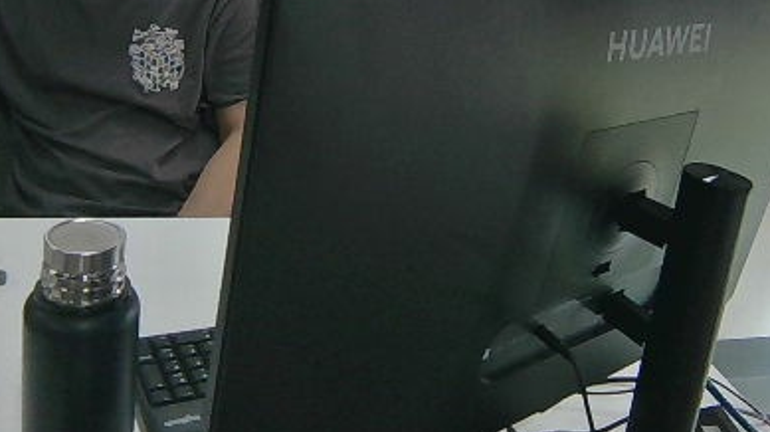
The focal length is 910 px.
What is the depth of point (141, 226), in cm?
104.2
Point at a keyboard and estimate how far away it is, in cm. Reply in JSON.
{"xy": [171, 361], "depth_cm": 79.6}
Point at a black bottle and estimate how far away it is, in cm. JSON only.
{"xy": [84, 302], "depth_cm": 56.6}
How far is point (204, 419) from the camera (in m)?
0.45
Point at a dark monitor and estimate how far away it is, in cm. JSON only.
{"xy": [462, 113], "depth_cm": 45.5}
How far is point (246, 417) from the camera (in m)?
0.45
